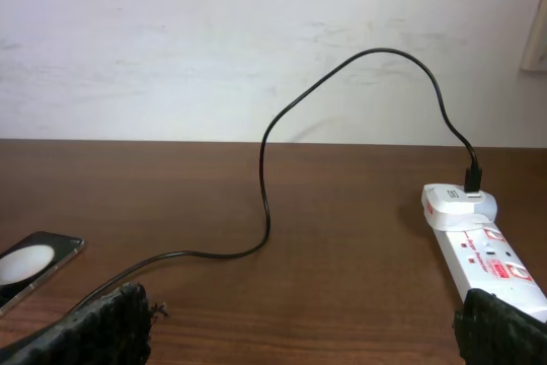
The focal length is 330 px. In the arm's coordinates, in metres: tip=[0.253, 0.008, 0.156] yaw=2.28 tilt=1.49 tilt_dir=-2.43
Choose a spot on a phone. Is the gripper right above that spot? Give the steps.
Phone: at (24, 265)
Spot straight below the gripper: below the picture
Gap right in the picture: about -0.302 m
Gap up in the picture: about 0.188 m
Picture right, in the arm's axes = (cos(yaw), sin(yaw)) = (cos(2.28), sin(2.28)) = (-0.651, 0.759)
Picture up, in the arm's axes = (-sin(yaw), cos(yaw)) = (-0.759, -0.651)
Move = gap right * picture right + gap up * picture up = -0.302 * (-0.651, 0.759) + 0.188 * (-0.759, -0.651) = (0.054, -0.352) m
Goal = tip + move = (0.253, 0.008) + (0.054, -0.352) = (0.307, -0.344) m
Distance to move = sqrt(0.054^2 + (-0.352)^2) = 0.356 m
Lined up (within 0.02 m)? 0.356 >= 0.02, so no
